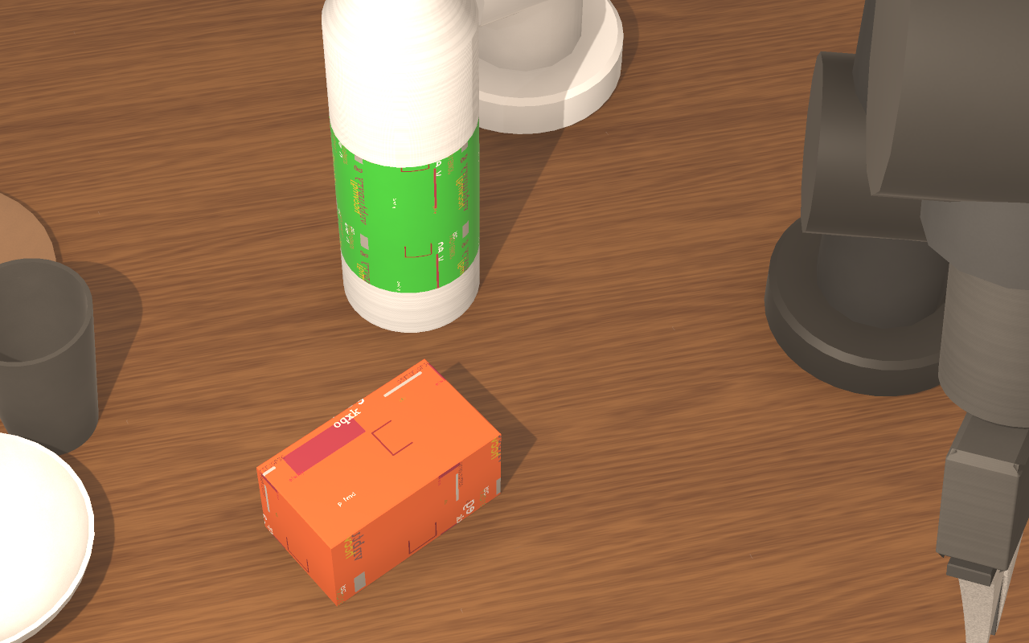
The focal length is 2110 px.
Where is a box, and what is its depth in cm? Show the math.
Pixel: (380, 481)
Opposite edges: (283, 546), (478, 411)
Apparent size = √((478 − 283)² + (546 − 411)²) = 237 px
Real size ≈ 13.8 cm
Depth = focal length × real size ÷ apparent size = 2110 × 13.8 ÷ 237 = 122.9 cm
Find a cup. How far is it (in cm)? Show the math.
Pixel: (37, 329)
Opposite edges: (49, 260), (49, 449)
Apparent size = 449 − 260 = 189 px
Real size ≈ 11.7 cm
Depth = focal length × real size ÷ apparent size = 2110 × 11.7 ÷ 189 = 130.6 cm
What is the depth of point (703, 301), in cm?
135.5
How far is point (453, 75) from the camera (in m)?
1.173
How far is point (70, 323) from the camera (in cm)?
126.1
